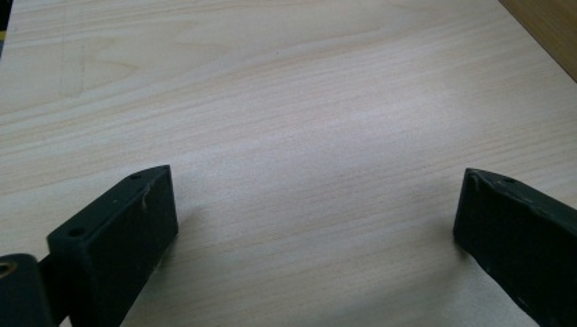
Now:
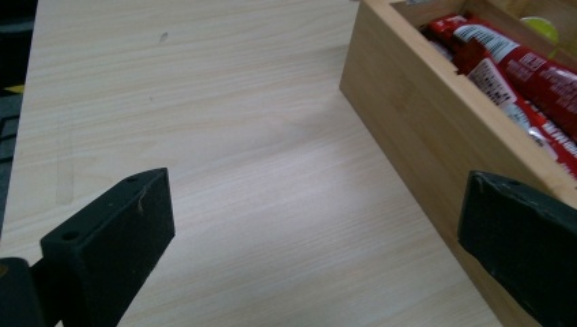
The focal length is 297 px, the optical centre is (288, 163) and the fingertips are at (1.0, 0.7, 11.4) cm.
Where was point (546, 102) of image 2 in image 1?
out of view
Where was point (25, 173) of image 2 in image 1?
[19, 55]
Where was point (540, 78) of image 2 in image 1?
out of view
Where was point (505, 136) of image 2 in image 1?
out of view
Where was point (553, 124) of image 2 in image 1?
out of view
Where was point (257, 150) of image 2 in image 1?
[346, 38]
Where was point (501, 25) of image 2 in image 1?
out of view
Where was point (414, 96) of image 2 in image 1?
out of view
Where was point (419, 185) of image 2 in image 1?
out of view
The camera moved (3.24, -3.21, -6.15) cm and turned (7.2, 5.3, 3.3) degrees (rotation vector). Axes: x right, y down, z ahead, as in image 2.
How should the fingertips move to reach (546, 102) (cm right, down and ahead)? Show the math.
Same point in image 1: out of view, so can't triangulate
Estimated depth ≈ 13.8 cm
Right of the camera ≈ 12.2 cm
Down from the camera ≈ -2.9 cm
Offset = (right, down, depth) − fingertips = (12.2, -2.9, 13.8) − (1.0, 0.7, 11.4) = (11.2, -3.6, 2.4) cm
Between the fingers? no
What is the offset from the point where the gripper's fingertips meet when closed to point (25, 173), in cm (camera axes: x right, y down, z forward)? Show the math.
Same point in image 1: (19, 55)
Lens distortion: small
Corrected for the turn = (19, 55) rotated by (-7.2, -5.3, -3.3) degrees = (-30, 105)
Disparity in y = 105 − 173 = -68 px
Pixels from centre = 105 − 163 = -58 px
Depth = (focal length × move down − pixels from centre × move ahead) ÷ disparity = (297 × (-3.21) − (-58) × (-6.15)) ÷ (-68) = (-953.37 − 356.7) ÷ (-68) = -1310.07 ÷ (-68) = 19.3 cm
Right of the camera ≈ -17.4 cm
Down from the camera ≈ 0.7 cm
Offset = (right, down, depth) − fingertips = (-17.4, 0.7, 19.3) − (1.0, 0.7, 11.4) = (-18.4, 0.0, 7.9) cm
Between the fingers? no
